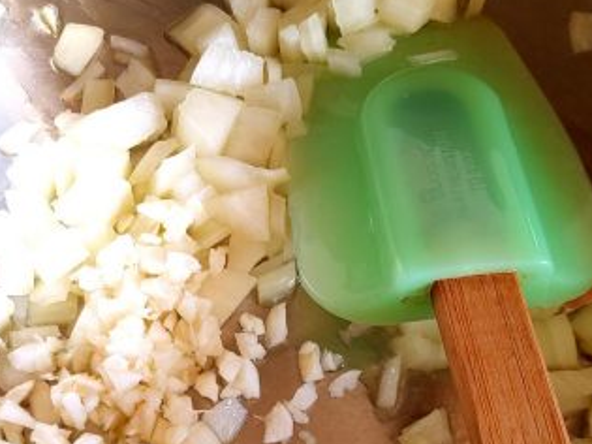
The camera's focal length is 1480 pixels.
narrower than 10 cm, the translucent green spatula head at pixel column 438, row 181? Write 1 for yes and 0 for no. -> 1
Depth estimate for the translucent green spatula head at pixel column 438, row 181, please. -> 268 mm
